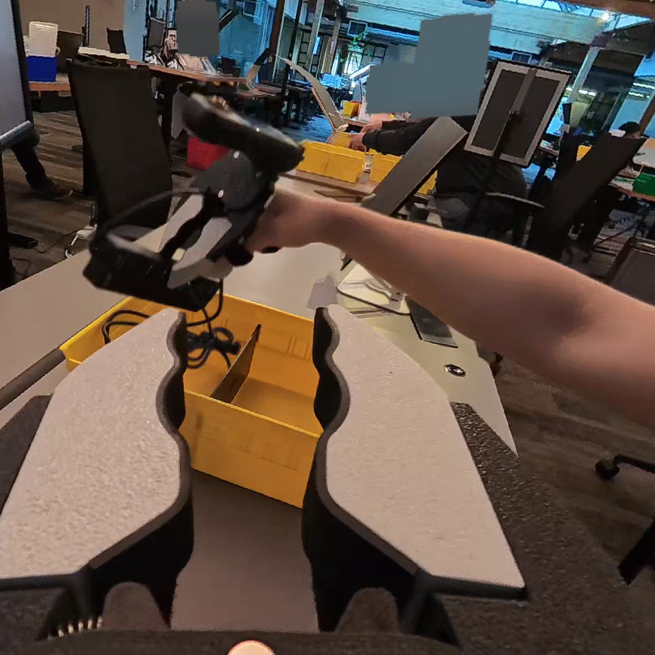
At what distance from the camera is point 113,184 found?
1.303 metres

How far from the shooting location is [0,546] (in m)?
0.057

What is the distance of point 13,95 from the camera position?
83.5 centimetres

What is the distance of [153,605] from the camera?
5.5cm

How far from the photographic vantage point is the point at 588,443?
2.084m

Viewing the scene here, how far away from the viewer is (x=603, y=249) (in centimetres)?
522.9

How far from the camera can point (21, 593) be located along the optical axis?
0.053 m

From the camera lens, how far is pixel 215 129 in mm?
381

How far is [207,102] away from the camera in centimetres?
37.4
